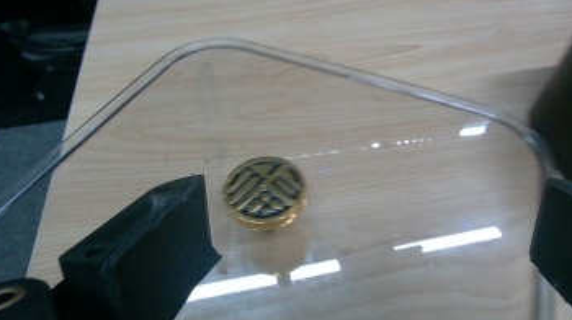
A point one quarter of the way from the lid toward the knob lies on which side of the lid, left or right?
Left.
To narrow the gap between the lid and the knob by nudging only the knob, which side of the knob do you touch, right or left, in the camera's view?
Left.
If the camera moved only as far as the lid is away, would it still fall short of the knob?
No.
